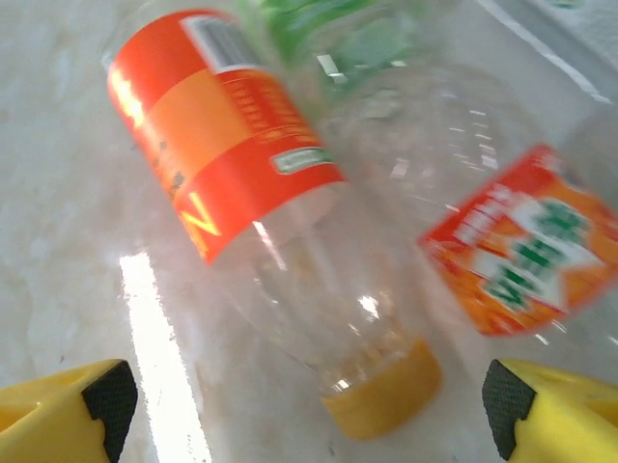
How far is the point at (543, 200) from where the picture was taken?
about 10.7 cm
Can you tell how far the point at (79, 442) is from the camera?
about 7.3 cm
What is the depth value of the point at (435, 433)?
about 14.3 cm
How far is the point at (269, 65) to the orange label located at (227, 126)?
about 4.3 cm
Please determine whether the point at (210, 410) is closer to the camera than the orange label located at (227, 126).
no
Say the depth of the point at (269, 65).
about 14.3 cm
